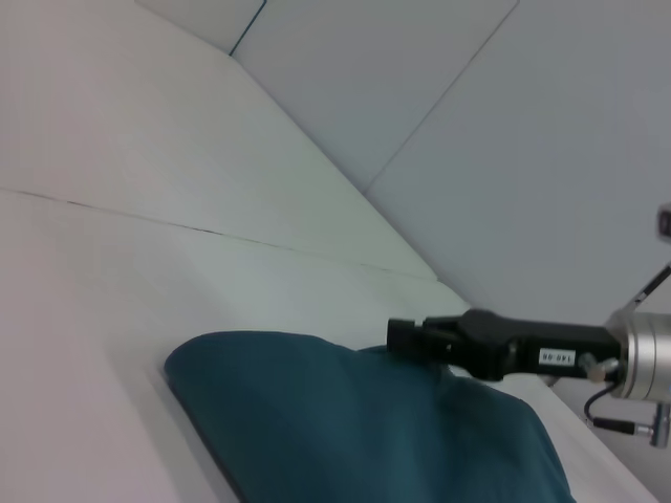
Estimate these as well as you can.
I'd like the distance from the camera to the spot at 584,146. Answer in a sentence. The estimated depth of the spot at 584,146 from the camera is 0.827 meters.
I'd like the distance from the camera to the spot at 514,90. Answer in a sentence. The estimated depth of the spot at 514,90 from the camera is 0.885 meters.
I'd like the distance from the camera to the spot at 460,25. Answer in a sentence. The estimated depth of the spot at 460,25 from the camera is 0.938 meters.
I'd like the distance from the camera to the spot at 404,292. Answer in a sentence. The estimated depth of the spot at 404,292 from the camera is 0.723 meters.
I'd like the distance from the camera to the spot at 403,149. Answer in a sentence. The estimated depth of the spot at 403,149 from the camera is 0.970 meters.
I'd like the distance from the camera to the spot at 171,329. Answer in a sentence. The estimated depth of the spot at 171,329 from the camera is 0.362 meters.
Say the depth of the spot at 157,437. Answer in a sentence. The camera is separated from the spot at 157,437 by 0.288 meters.
